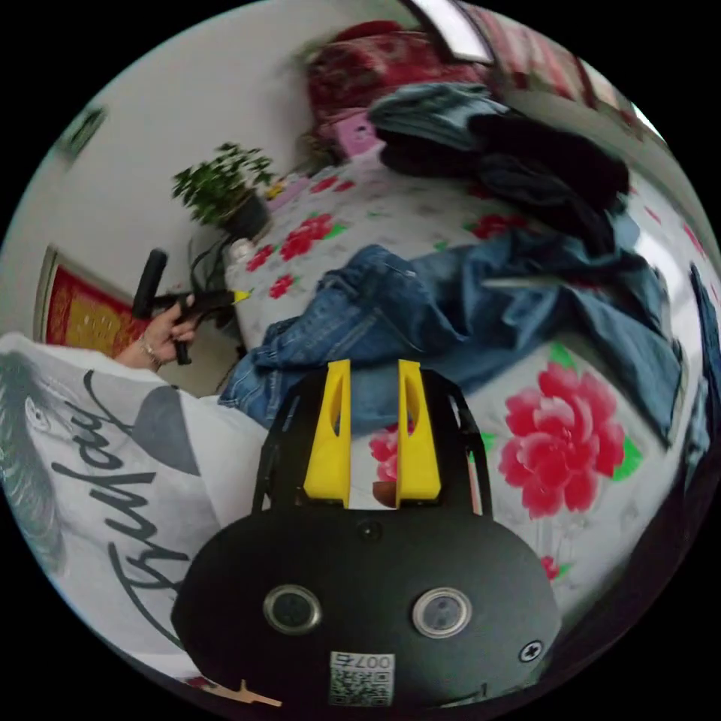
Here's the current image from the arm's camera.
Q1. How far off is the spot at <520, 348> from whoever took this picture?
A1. roughly 18.9 cm

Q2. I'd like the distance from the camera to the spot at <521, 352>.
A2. roughly 19.6 cm

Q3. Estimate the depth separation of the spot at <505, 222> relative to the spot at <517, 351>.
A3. roughly 6.8 cm

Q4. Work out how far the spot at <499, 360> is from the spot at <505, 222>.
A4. roughly 26.5 cm

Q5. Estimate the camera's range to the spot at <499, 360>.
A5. roughly 20.2 cm

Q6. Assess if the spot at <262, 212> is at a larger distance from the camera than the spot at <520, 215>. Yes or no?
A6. yes

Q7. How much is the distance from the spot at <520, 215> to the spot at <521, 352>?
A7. roughly 28.1 cm

